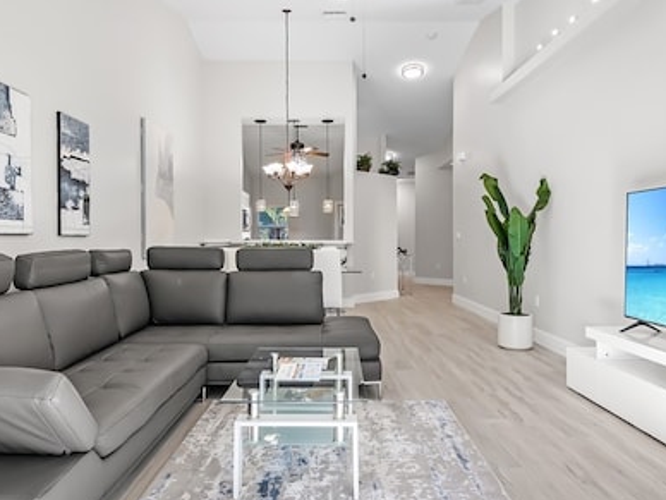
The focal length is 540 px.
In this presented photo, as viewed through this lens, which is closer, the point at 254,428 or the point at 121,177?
the point at 254,428

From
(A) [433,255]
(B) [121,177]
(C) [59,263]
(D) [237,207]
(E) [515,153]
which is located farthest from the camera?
(A) [433,255]

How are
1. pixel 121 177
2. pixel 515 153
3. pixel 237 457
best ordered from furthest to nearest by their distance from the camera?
pixel 515 153
pixel 121 177
pixel 237 457

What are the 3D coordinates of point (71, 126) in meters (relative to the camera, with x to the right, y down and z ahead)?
(-1.91, -0.90, 3.91)

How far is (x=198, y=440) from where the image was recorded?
287 centimetres

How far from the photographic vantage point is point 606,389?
3.39m

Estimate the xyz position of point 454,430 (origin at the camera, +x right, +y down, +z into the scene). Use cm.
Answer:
(67, 100, 304)

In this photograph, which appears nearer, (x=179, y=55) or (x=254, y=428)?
(x=254, y=428)

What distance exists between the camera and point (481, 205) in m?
7.03

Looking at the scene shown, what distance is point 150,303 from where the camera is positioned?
4.15m

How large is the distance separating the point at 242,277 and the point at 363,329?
1089 mm

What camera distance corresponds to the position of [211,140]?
7746 millimetres

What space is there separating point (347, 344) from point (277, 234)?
865cm

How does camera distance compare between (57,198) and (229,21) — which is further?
(229,21)

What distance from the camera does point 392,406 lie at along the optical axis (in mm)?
3489

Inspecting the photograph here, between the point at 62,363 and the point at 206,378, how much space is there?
0.94 metres

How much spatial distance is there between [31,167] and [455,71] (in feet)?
21.2

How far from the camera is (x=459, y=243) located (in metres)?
8.15

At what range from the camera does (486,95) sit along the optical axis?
22.4 feet

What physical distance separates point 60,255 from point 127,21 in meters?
2.78

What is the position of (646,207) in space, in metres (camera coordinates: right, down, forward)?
(2.00, -0.28, 3.53)

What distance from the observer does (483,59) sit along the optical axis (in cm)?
687

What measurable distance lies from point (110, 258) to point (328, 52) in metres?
4.92
